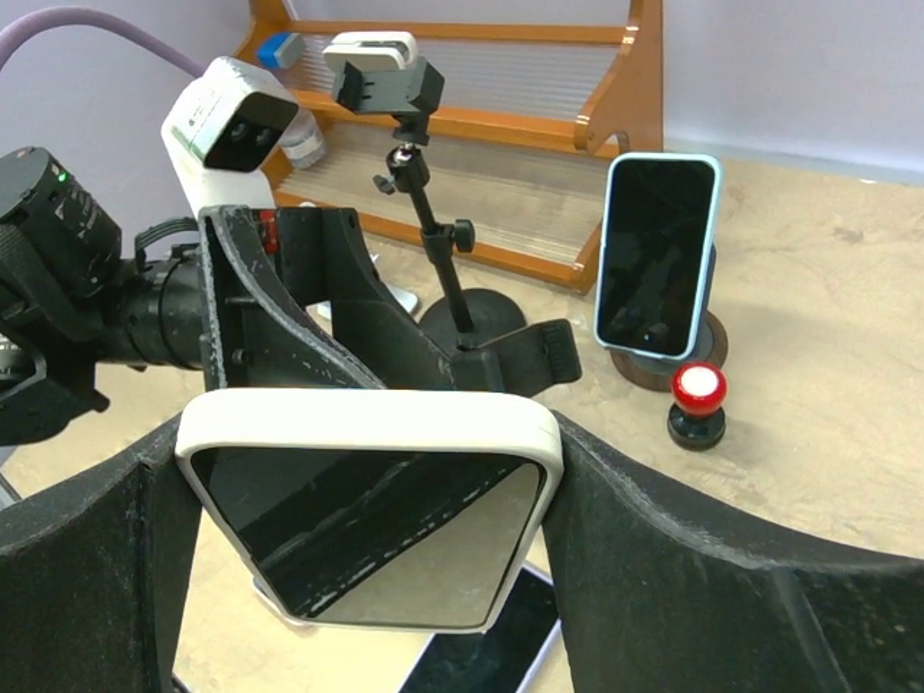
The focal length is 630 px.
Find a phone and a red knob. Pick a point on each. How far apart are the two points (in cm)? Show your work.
Phone: at (661, 191), depth ≈ 44.2 cm
Red knob: at (700, 386), depth ≈ 43.6 cm
Offset across the image ≈ 14.0 cm
Depth offset = 44.2 - 43.6 = 0.6 cm
Total distance = √(offset across the image² + depth offset²) = √(14.0² + 0.6²) = 14.0 cm
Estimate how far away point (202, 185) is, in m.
0.270
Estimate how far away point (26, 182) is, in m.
0.260
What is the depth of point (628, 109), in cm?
53.3
